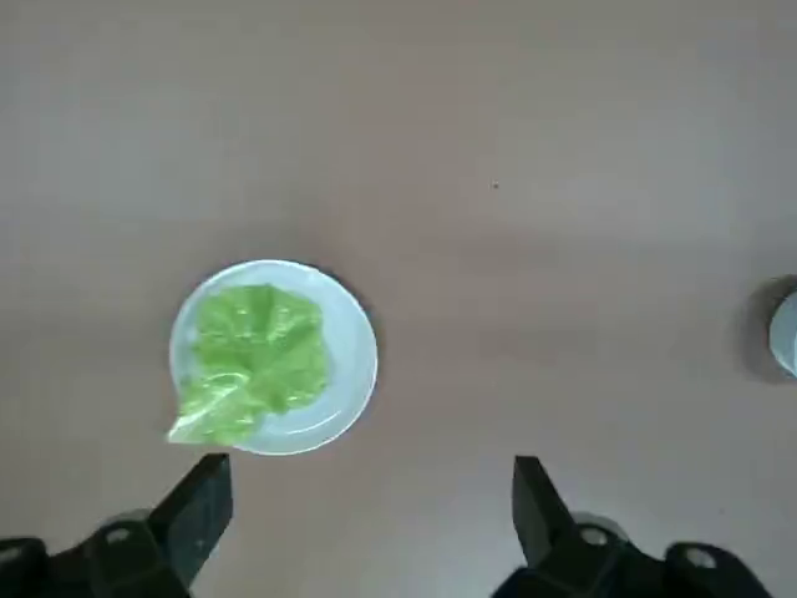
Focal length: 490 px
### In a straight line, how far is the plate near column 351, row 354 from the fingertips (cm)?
30.2

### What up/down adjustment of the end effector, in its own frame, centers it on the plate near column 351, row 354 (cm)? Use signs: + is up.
-3.3

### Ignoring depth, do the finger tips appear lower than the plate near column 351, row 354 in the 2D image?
yes

